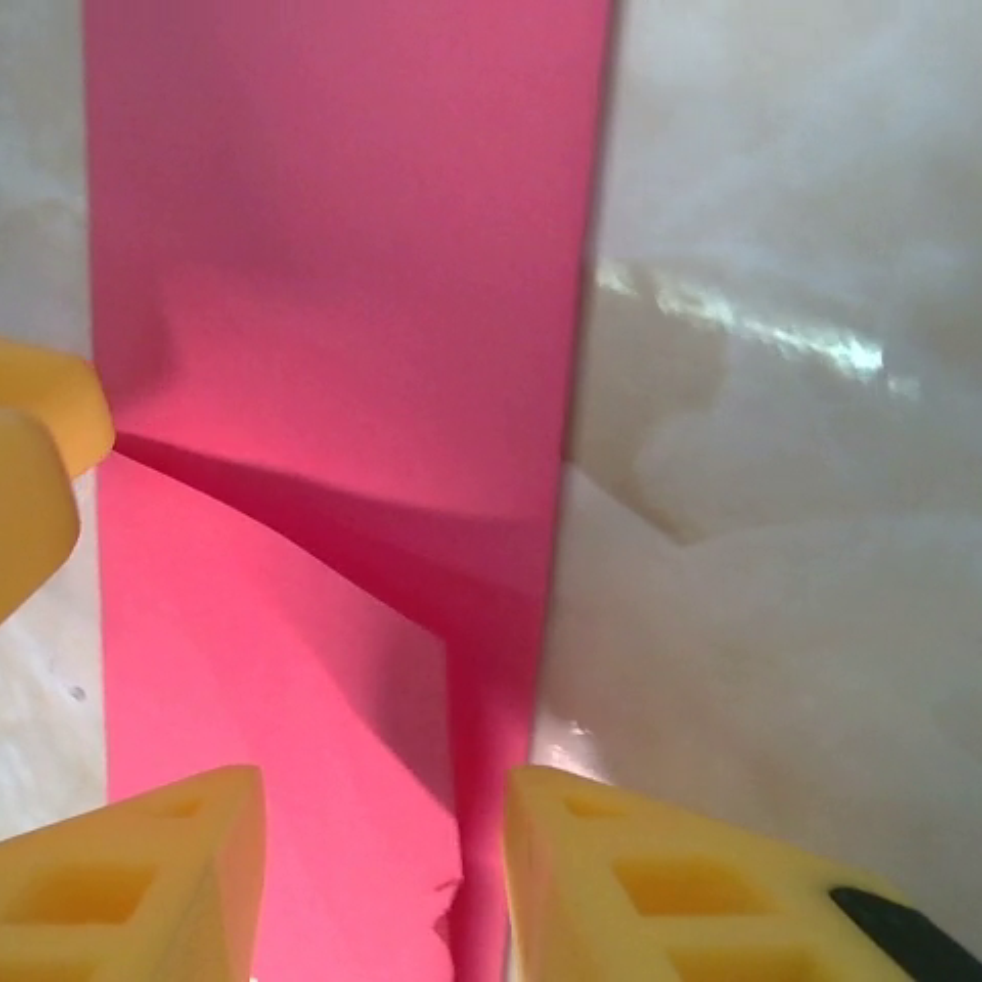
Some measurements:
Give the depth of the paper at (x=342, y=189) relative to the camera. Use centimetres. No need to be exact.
11 cm
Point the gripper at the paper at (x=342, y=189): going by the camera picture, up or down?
up
